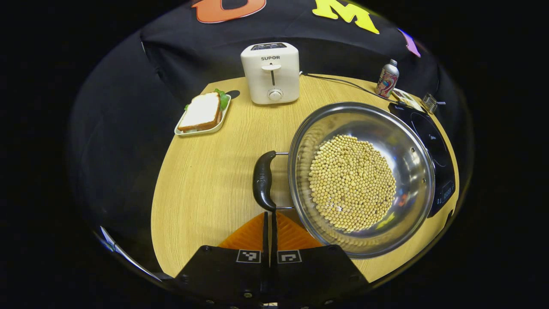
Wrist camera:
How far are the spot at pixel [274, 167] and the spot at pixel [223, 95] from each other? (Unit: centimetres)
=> 25.9cm or so.
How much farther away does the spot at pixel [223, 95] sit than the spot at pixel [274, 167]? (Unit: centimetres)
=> The gap is 8.4cm.
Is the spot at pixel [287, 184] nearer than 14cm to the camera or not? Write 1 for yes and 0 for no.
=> 0
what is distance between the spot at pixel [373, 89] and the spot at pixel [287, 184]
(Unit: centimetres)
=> That's roughly 52.2cm.
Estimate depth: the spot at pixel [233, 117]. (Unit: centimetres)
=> Close to 30.2cm.
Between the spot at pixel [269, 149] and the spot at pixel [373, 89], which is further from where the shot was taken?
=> The more distant is the spot at pixel [373, 89].
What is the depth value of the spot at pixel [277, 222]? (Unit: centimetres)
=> Approximately 12.3cm.
